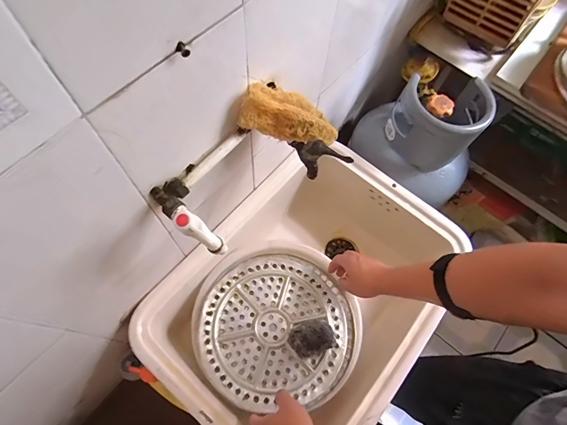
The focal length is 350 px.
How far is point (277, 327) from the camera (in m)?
0.68
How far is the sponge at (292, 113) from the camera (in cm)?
51.3
